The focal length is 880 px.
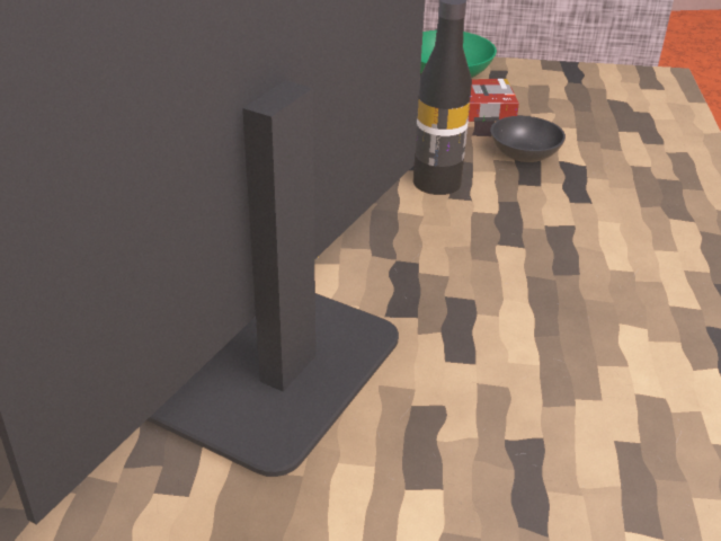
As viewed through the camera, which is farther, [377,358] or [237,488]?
[377,358]

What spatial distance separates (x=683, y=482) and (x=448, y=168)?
470mm

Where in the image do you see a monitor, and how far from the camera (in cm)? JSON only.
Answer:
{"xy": [189, 222], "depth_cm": 61.9}

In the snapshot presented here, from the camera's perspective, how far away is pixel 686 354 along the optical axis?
2.783ft

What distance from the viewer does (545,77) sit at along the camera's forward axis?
1.353 meters

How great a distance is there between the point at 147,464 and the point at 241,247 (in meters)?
0.199

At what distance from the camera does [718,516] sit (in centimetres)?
69.5

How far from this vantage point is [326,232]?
81.8 centimetres

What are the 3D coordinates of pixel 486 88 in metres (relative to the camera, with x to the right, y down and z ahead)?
(0.178, -0.258, 1.249)

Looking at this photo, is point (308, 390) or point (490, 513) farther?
point (308, 390)

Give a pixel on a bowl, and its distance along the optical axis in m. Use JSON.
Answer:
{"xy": [527, 138], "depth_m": 1.177}

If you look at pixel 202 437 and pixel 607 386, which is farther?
pixel 607 386

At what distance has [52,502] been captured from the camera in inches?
22.86

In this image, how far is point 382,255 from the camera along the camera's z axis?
968mm

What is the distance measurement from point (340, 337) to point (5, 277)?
406mm

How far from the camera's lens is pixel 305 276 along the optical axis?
748mm

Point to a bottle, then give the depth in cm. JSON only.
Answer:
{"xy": [443, 106], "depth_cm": 100.0}

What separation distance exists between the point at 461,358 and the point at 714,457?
0.236 metres

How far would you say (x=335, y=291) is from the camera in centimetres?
91.5

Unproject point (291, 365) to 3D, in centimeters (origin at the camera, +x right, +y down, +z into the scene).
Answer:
(-6.1, 8.4, 77.9)
